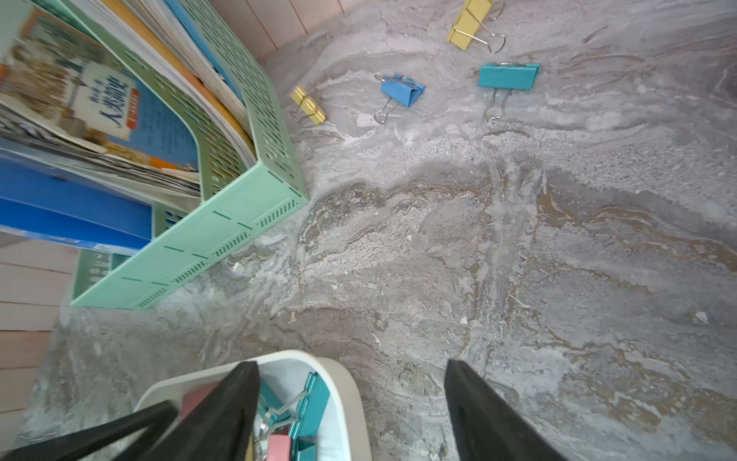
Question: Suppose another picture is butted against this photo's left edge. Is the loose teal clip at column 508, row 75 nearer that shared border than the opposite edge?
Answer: no

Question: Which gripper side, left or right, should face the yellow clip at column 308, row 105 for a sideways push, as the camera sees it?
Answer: left

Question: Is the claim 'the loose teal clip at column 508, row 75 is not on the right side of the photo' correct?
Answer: no

